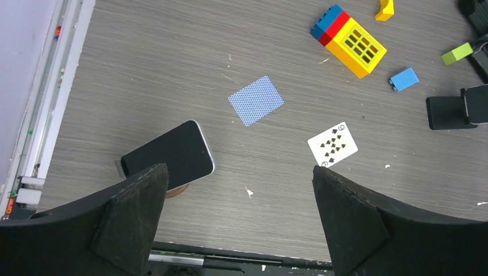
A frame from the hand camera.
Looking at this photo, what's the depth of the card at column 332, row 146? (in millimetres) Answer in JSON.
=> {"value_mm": 469}
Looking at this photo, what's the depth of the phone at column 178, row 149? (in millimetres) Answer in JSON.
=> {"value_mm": 306}
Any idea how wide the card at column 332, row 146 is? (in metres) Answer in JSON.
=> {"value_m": 0.062}
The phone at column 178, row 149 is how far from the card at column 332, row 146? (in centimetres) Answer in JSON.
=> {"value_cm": 29.7}
